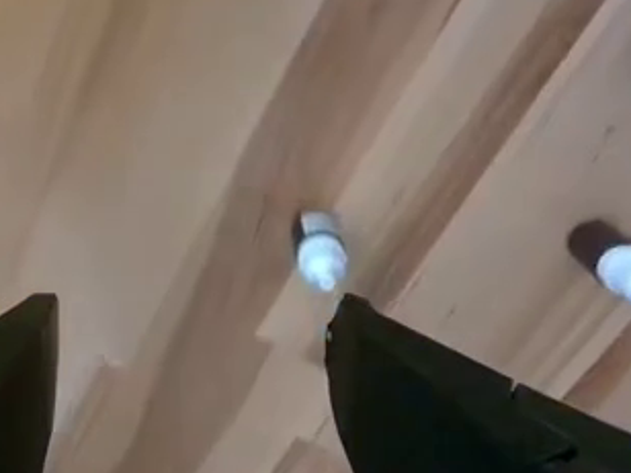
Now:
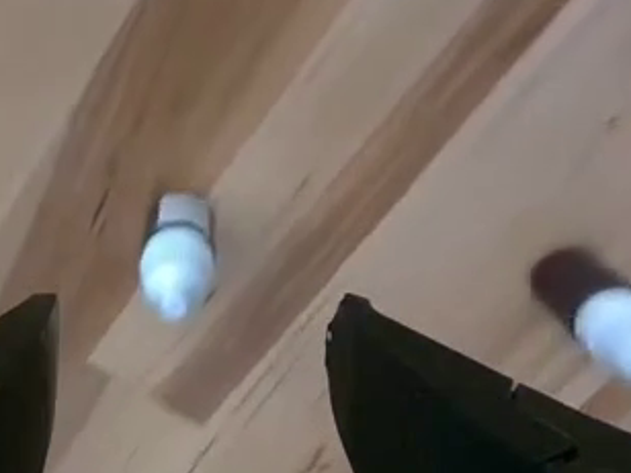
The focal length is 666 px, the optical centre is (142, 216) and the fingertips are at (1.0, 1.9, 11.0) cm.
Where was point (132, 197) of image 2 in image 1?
[281, 217]
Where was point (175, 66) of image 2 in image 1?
[304, 129]
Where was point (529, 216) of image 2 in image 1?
[560, 201]
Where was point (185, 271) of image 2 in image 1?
[330, 260]
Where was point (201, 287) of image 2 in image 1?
[341, 270]
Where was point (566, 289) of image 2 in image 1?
[588, 249]
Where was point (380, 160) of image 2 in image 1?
[449, 174]
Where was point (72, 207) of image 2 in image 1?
[240, 229]
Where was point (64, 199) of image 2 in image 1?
[234, 224]
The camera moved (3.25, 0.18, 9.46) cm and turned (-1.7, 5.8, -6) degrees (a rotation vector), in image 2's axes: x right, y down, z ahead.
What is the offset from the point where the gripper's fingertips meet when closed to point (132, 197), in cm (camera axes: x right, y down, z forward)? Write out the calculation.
In image 1: (281, 217)
Lens distortion: small
With the camera's turn undone = (281, 217) rotated by (1.7, -5.8, 6) degrees = (212, 208)
Shift in x = 212 - 132 = 80 px
Pixels from centre = 212 - 142 = 70 px
Depth = (focal length * move right - pixels from centre * move ahead) / shift = (666 * 3.25 - 70 * 9.46) / 80 = (2164.5 - 662.2) / 80 = 1502.3 / 80 = 18.8 cm
Right of the camera = (x - centre x) * depth / focal length = (132 - 142) * 18.8 / 666 = -0.3 cm
Down from the camera = (y - centre y) * depth / focal length = (197 - 216) * 18.8 / 666 = -0.5 cm
From the fingertips = (right, down, depth) - fingertips = (-0.3, -0.5, 18.8) - (1.0, 1.9, 11.0) = (-1.3, -2.4, 7.8) cm
Would closing now pinch that exact spot? no
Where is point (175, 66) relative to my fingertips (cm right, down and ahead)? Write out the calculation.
In image 1: (304, 129)
Lens distortion: small
With the camera's turn undone = (304, 129) rotated by (1.7, -5.8, 6) degrees = (244, 124)
Shift in x = 244 - 175 = 69 px
Pixels from centre = 244 - 142 = 102 px
Depth = (focal length * move right - pixels from centre * move ahead) / shift = (666 * 3.25 - 102 * 9.46) / 69 = (2164.5 - 964.92) / 69 = 1199.58 / 69 = 17.4 cm
Right of the camera = (x - centre x) * depth / focal length = (175 - 142) * 17.4 / 666 = 0.9 cm
Down from the camera = (y - centre y) * depth / focal length = (66 - 216) * 17.4 / 666 = -3.9 cm
From the fingertips = (right, down, depth) - fingertips = (0.9, -3.9, 17.4) - (1.0, 1.9, 11.0) = (-0.1, -5.8, 6.4) cm
Would closing now pinch that exact spot? no
